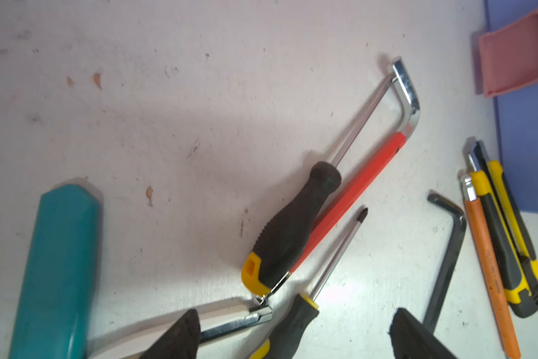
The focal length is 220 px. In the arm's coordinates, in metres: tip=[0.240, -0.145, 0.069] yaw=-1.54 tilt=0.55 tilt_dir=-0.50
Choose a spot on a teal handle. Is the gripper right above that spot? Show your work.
Teal handle: pixel (54, 288)
Going straight down, the gripper lands at: (273, 290)
Offset right in the picture ≈ -0.107 m
Offset up in the picture ≈ 0.009 m
Picture right, in the arm's axes = (cos(yaw), sin(yaw)) = (cos(-1.54), sin(-1.54)) = (0.031, -1.000)
Picture up, in the arm's axes = (-sin(yaw), cos(yaw)) = (1.000, 0.031)
Move = offset right · picture right + offset up · picture up = -0.107 · (0.031, -1.000) + 0.009 · (1.000, 0.031) = (0.006, 0.107) m
New position = tip + move = (0.240, -0.145) + (0.006, 0.107) = (0.246, -0.038) m
Length of the move = √(0.006² + 0.107²) = 0.107 m
Lined up (within 0.02 m)? 0.107 ≥ 0.02, so no
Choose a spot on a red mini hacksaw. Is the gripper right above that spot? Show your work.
Red mini hacksaw: pixel (359, 187)
Going straight down, the gripper lands at: (273, 290)
Offset right in the picture ≈ 0.067 m
Offset up in the picture ≈ 0.057 m
Picture right, in the arm's axes = (cos(yaw), sin(yaw)) = (cos(-1.54), sin(-1.54)) = (0.031, -1.000)
Picture up, in the arm's axes = (-sin(yaw), cos(yaw)) = (1.000, 0.031)
Move = offset right · picture right + offset up · picture up = 0.067 · (0.031, -1.000) + 0.057 · (1.000, 0.031) = (0.059, -0.065) m
New position = tip + move = (0.240, -0.145) + (0.059, -0.065) = (0.299, -0.210) m
Length of the move = √(0.059² + (-0.065)²) = 0.088 m
Lined up (within 0.02 m)? 0.088 ≥ 0.02, so no
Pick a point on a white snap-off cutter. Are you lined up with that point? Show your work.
White snap-off cutter: pixel (228, 319)
Going straight down, the gripper lands at: (273, 290)
Offset right in the picture ≈ -0.025 m
Offset up in the picture ≈ -0.019 m
Picture right, in the arm's axes = (cos(yaw), sin(yaw)) = (cos(-1.54), sin(-1.54)) = (0.031, -1.000)
Picture up, in the arm's axes = (-sin(yaw), cos(yaw)) = (1.000, 0.031)
Move = offset right · picture right + offset up · picture up = -0.025 · (0.031, -1.000) + (-0.019) · (1.000, 0.031) = (-0.020, 0.024) m
New position = tip + move = (0.240, -0.145) + (-0.020, 0.024) = (0.220, -0.121) m
Length of the move = √((-0.020)² + 0.024²) = 0.031 m
Lined up (within 0.02 m)? 0.031 ≥ 0.02, so no
